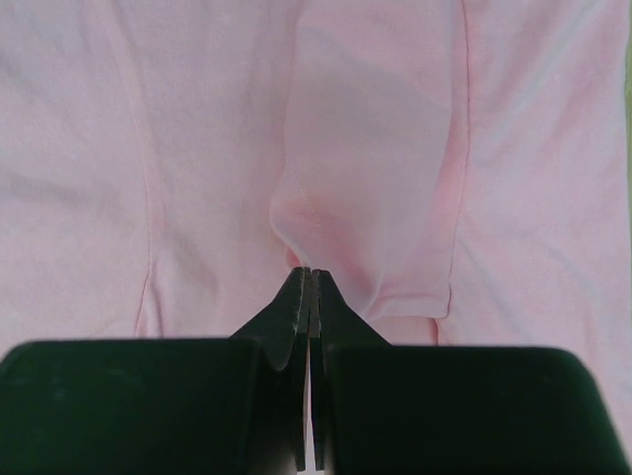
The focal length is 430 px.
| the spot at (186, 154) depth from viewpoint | 204 mm |
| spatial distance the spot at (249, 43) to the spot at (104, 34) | 65 mm |
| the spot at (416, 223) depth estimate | 222 mm |
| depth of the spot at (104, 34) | 189 mm |
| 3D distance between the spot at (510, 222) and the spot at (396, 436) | 235 mm |
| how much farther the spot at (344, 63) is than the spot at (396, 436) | 174 mm |
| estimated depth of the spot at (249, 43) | 202 mm |
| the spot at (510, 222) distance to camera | 240 mm |
